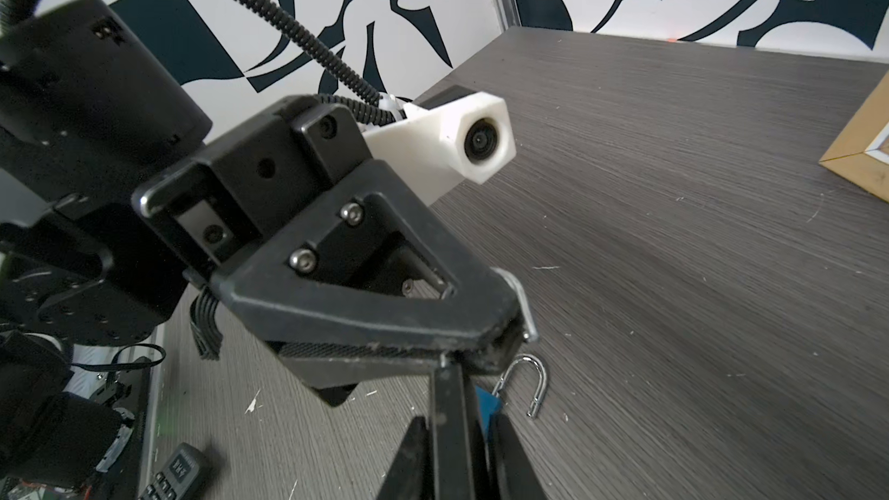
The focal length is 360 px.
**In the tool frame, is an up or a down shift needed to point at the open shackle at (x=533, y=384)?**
Down.

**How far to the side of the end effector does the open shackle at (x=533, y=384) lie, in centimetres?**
5.3 cm right.

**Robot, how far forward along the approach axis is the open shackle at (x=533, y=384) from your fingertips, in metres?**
Roughly 0.116 m.

